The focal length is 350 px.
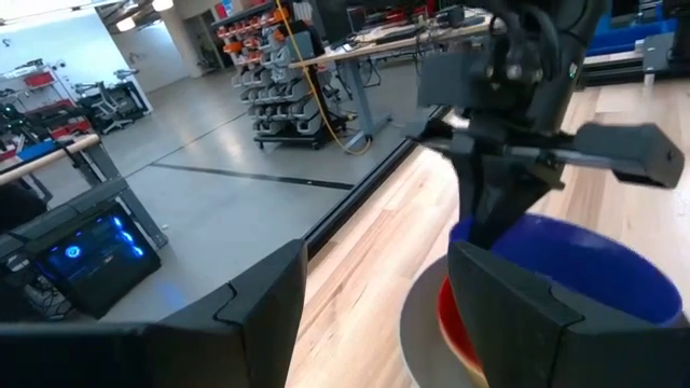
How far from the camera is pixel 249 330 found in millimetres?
62

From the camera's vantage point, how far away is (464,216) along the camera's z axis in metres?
0.249

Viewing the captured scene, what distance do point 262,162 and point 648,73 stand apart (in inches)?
121.69

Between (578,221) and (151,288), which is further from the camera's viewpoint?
(151,288)

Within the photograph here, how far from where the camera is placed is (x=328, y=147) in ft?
10.511

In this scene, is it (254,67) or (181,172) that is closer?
(254,67)

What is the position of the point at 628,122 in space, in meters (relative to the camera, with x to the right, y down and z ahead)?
(0.390, -0.105, 0.481)

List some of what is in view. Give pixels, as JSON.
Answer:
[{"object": "red bowl", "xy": [456, 319]}]

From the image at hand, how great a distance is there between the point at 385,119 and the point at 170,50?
4.195 meters

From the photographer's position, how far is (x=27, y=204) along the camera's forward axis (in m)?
2.011

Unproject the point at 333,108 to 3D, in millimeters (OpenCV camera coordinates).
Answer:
(-139, -868, 3405)

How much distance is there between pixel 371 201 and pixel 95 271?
6.935ft

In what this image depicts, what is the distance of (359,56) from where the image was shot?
248.4cm

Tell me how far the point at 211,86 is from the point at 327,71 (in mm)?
3165

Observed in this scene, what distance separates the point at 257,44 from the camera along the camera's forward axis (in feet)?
10.166

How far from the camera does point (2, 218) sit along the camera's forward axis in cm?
191.5

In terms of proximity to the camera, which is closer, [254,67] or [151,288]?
[151,288]

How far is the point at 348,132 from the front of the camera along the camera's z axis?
11.035 feet
